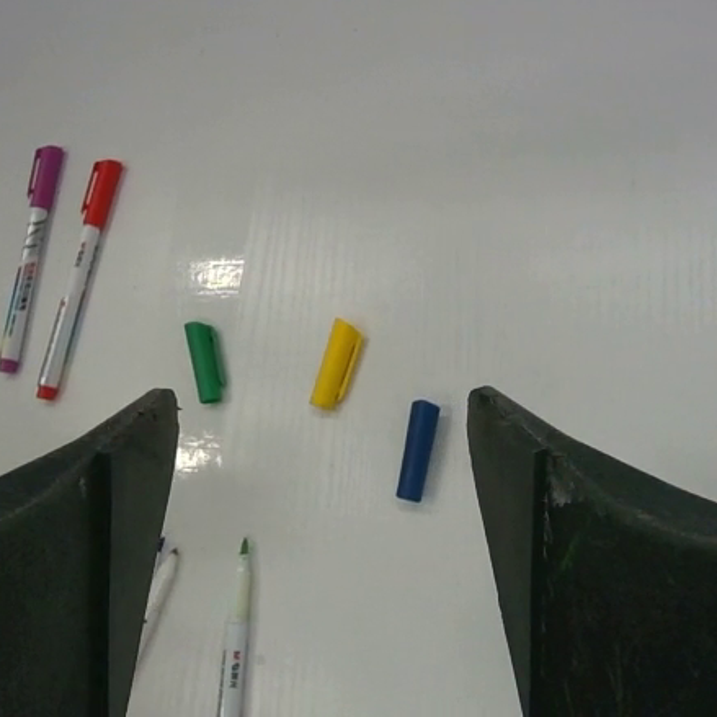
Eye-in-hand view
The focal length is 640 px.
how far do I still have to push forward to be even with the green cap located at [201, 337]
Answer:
11.7 centimetres
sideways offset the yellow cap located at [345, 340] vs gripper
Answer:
right: 1.0 centimetres
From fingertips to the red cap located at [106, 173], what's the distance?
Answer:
27.4 centimetres
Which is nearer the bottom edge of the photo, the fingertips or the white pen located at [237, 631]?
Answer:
the white pen located at [237, 631]
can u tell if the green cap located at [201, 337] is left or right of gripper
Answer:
left
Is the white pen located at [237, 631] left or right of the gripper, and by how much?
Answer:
left: 3.8 centimetres
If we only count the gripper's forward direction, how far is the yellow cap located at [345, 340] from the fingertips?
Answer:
9.9 centimetres
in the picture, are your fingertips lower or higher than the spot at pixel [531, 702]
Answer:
higher
